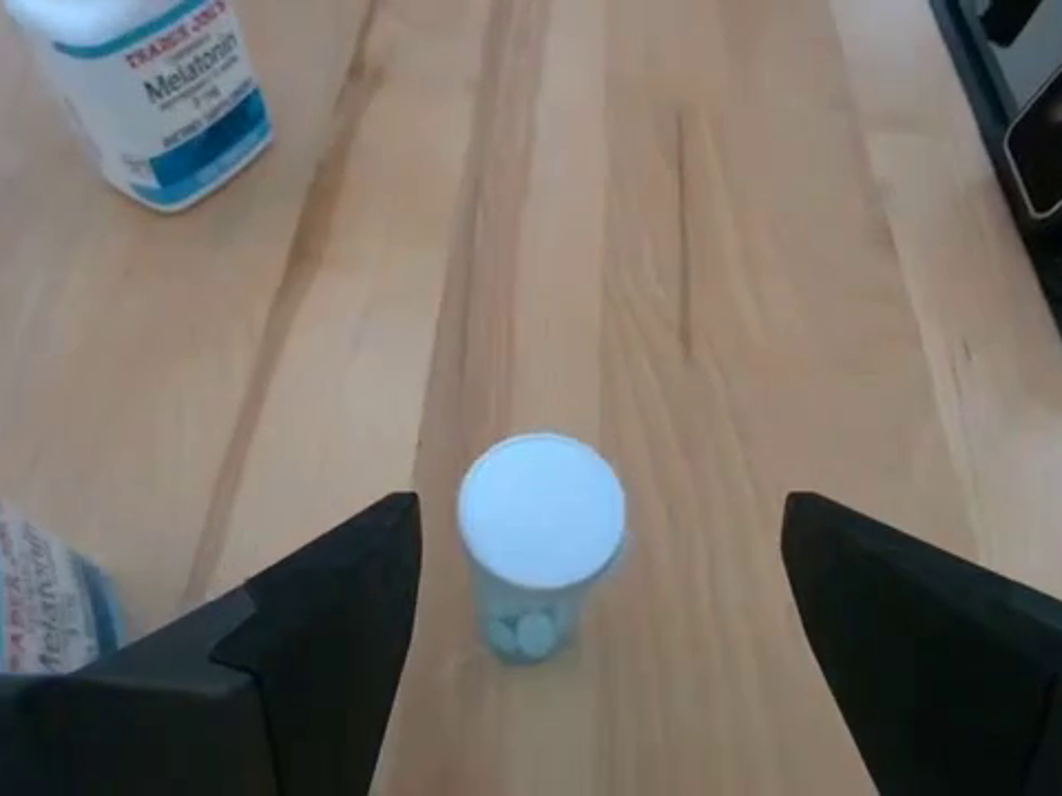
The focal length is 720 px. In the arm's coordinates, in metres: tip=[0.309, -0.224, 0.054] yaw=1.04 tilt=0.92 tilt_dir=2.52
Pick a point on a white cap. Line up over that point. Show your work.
White cap: at (540, 500)
Going straight down, the gripper lands at: (596, 530)
Error right in the image ≈ -0.008 m
Error up in the image ≈ 0.004 m
Image right, in the arm's axes = (cos(yaw), sin(yaw)) = (cos(1.04), sin(1.04)) = (0.506, 0.862)
Image up, in the arm's axes = (-sin(yaw), cos(yaw)) = (-0.862, 0.506)
Move = error right · image right + error up · image up = -0.008 · (0.506, 0.862) + 0.004 · (-0.862, 0.506) = (-0.007, -0.005) m
New position = tip + move = (0.309, -0.224) + (-0.007, -0.005) = (0.302, -0.229) m
Length of the move = √((-0.007)² + (-0.005)²) = 0.009 m
Already lined up (within 0.02 m)? 0.009 < 0.02, so yes
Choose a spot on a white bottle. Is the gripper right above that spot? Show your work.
White bottle: at (142, 58)
Going straight down, the gripper lands at: (596, 530)
Error right in the image ≈ -0.106 m
Error up in the image ≈ 0.127 m
Image right, in the arm's axes = (cos(yaw), sin(yaw)) = (cos(1.04), sin(1.04)) = (0.506, 0.862)
Image up, in the arm's axes = (-sin(yaw), cos(yaw)) = (-0.862, 0.506)
Move = error right · image right + error up · image up = -0.106 · (0.506, 0.862) + 0.127 · (-0.862, 0.506) = (-0.163, -0.027) m
New position = tip + move = (0.309, -0.224) + (-0.163, -0.027) = (0.146, -0.251) m
Length of the move = √((-0.163)² + (-0.027)²) = 0.165 m
Lined up (within 0.02 m)? 0.165 ≥ 0.02, so no
